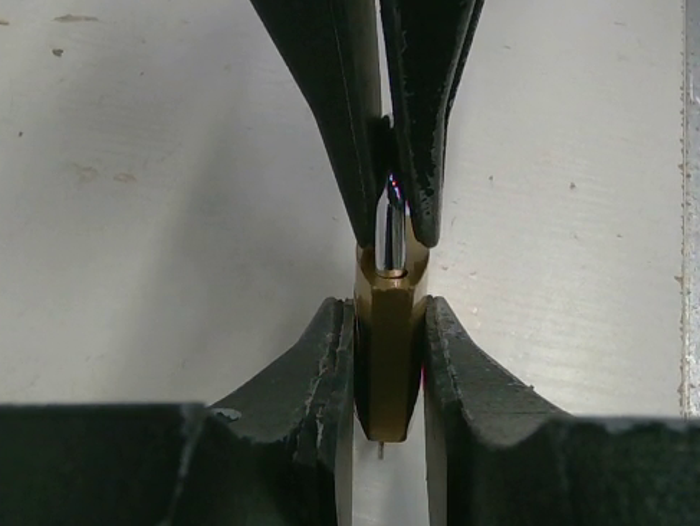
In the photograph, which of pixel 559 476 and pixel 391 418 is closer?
pixel 559 476

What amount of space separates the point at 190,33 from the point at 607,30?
0.17 meters

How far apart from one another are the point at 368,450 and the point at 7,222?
13.2cm

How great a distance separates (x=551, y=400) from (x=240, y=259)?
0.10 metres

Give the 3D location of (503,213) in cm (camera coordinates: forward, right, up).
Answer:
(18.7, 5.2, 1.7)

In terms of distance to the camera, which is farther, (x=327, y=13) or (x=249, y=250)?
(x=249, y=250)

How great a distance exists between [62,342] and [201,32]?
0.398 ft

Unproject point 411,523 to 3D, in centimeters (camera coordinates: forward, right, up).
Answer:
(15.2, 1.7, -7.0)

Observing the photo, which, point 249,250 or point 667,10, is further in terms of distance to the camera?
point 667,10

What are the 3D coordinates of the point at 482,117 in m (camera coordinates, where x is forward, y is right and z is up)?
(0.201, 0.048, 0.053)

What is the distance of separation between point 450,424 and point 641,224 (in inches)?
5.75

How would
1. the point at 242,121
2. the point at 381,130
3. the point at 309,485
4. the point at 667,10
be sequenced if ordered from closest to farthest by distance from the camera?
the point at 309,485
the point at 381,130
the point at 242,121
the point at 667,10

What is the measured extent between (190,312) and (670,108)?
188 mm

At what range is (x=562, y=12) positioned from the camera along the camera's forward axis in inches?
8.71

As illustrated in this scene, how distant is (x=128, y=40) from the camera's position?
0.692 ft

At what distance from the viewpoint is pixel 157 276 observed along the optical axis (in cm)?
17.7

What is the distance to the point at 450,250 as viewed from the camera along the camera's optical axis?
0.18m

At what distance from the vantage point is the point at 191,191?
188mm

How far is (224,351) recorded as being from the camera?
0.17 m

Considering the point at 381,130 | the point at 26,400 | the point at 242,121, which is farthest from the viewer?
the point at 242,121

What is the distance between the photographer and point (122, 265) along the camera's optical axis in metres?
0.18

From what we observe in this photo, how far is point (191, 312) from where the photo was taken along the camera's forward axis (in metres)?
0.17

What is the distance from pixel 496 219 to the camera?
186 millimetres
